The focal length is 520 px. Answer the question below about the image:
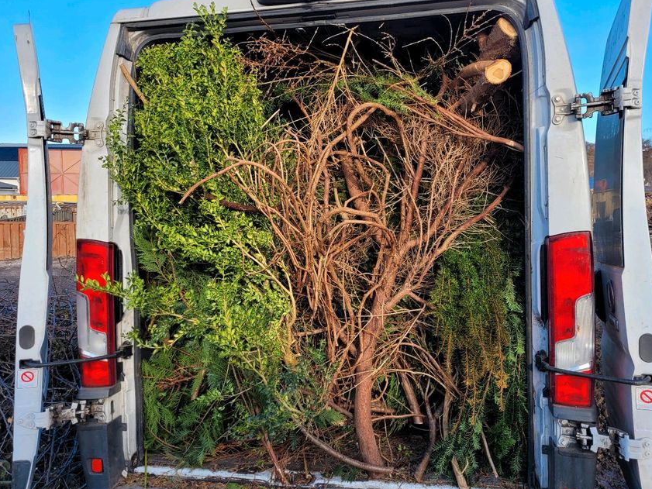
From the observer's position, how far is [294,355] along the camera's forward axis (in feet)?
8.80

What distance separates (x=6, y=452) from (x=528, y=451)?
10.4 feet

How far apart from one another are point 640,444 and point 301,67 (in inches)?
104

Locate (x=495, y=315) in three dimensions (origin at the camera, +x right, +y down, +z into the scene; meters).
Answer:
(0.86, 0.36, 2.61)

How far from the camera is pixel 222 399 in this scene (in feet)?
8.87

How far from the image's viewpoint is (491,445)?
2677mm

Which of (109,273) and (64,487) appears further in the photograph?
(64,487)

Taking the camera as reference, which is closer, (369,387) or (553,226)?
(553,226)

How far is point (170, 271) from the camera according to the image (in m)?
2.85

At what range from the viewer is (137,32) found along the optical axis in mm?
2663

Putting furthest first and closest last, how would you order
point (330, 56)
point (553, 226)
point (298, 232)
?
point (330, 56) > point (298, 232) > point (553, 226)

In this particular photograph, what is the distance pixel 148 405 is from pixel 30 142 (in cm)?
147

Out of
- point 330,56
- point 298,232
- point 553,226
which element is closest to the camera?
point 553,226

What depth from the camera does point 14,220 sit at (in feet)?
68.0

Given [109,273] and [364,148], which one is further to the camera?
[364,148]

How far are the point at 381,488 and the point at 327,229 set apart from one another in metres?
1.30

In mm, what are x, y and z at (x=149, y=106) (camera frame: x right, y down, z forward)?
(-862, -673, 2516)

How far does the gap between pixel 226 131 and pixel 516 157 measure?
1.62 meters

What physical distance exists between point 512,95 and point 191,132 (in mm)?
1779

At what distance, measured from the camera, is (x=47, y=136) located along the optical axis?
249 cm

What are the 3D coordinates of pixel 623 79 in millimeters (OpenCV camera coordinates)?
(1210, -671, 2094)

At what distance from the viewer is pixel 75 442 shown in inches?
131

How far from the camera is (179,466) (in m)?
2.64
